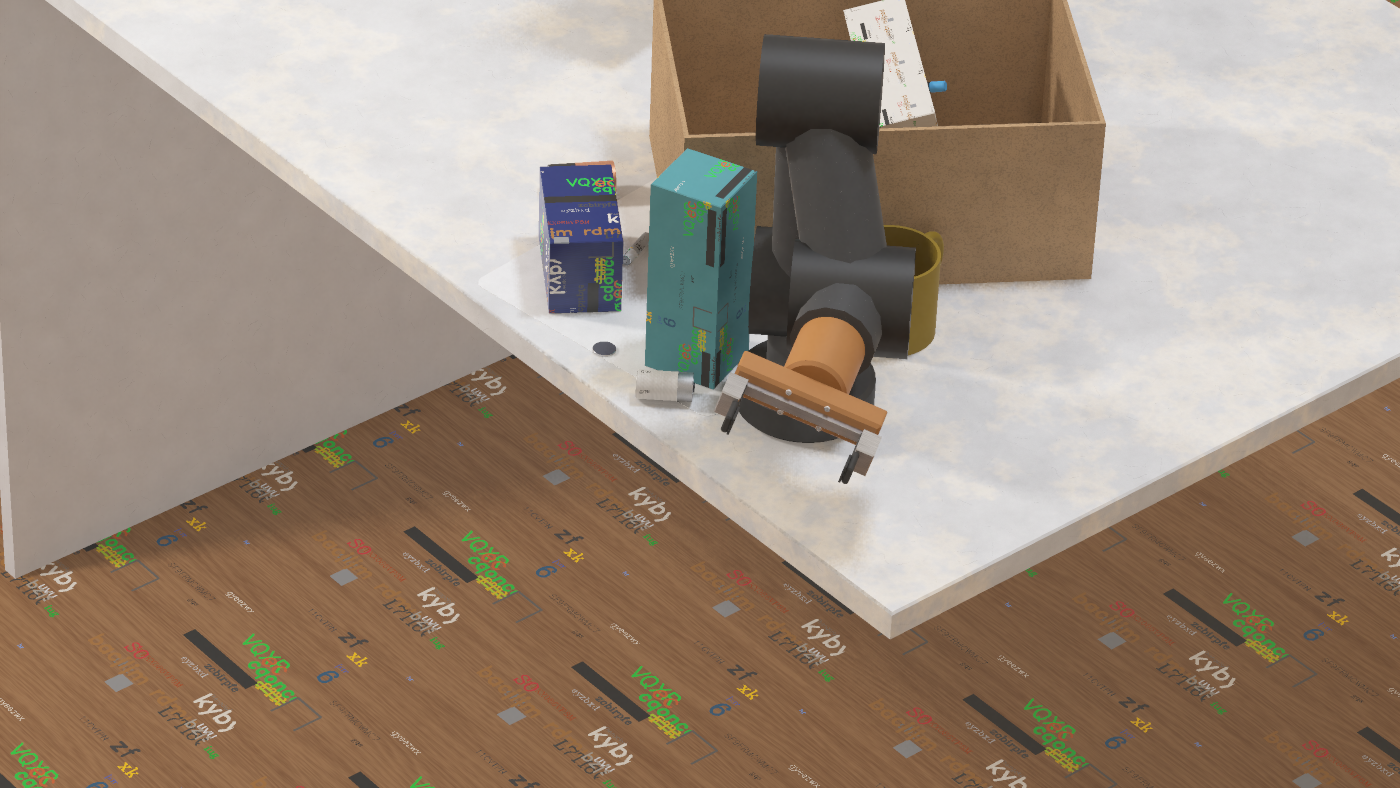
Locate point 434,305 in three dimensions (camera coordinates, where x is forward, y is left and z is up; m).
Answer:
(5.853, 0.302, 0.101)

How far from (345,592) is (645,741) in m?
0.406

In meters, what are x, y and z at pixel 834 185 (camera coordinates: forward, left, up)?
(4.289, -0.112, 0.174)

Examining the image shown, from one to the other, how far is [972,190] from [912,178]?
0.189 feet

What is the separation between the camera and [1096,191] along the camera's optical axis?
4.659m

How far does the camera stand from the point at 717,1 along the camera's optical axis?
4796 mm

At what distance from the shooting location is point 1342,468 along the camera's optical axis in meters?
5.859

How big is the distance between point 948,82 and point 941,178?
26.8 centimetres

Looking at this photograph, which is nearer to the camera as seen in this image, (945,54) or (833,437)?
(833,437)

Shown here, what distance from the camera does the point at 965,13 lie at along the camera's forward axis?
483.5 cm

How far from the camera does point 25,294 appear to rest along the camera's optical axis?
5420mm

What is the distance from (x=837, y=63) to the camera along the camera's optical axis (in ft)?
14.054

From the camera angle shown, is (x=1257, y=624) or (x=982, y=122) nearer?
(x=982, y=122)

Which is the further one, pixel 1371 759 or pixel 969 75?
pixel 1371 759

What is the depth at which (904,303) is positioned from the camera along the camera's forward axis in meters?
4.278

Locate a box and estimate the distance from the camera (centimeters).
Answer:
(700, 267), 449.0 centimeters

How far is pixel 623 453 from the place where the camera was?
5837mm

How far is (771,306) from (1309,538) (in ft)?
4.847
